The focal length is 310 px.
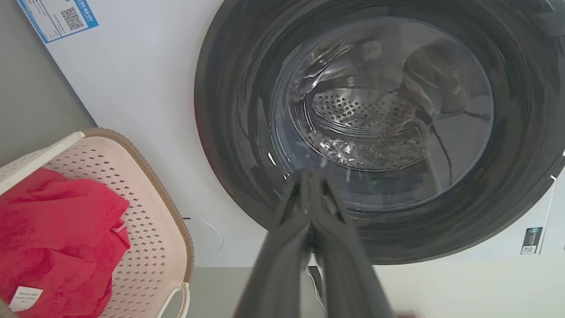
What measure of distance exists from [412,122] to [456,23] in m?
0.161

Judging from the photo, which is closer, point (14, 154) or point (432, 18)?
point (432, 18)

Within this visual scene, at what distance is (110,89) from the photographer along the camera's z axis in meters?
0.561

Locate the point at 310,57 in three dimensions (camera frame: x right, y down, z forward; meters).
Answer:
(0.039, -0.142, 0.428)

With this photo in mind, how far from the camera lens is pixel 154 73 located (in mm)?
519

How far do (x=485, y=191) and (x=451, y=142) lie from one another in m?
0.089

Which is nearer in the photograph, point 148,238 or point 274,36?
point 274,36

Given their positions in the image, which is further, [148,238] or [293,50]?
[148,238]

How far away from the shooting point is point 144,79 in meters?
0.529

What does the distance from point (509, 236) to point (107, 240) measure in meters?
0.686

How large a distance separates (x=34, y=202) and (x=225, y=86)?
30.7 cm

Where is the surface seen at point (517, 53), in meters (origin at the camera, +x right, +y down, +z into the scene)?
(0.280, -0.127, 0.335)

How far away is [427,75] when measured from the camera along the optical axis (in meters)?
0.417

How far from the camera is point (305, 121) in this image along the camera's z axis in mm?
515

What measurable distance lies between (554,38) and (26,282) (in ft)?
2.451

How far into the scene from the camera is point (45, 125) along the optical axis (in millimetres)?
547

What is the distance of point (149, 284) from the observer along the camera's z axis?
1.968 feet

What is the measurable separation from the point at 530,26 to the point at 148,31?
1.710 ft

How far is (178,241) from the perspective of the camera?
1.944 feet

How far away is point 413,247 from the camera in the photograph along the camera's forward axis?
1.662ft

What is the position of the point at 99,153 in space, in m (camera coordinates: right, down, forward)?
(-0.284, -0.010, 0.512)
